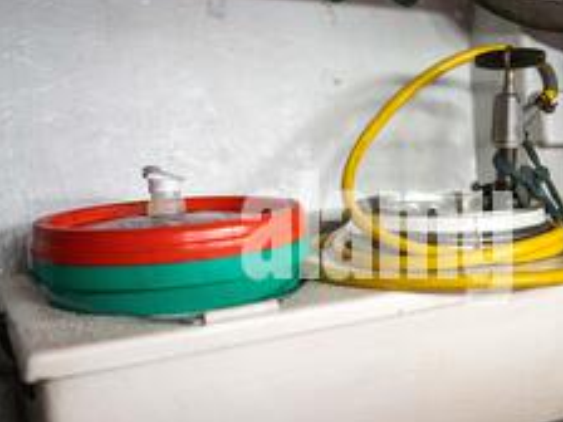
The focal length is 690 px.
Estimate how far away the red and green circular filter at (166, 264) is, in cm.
76.1
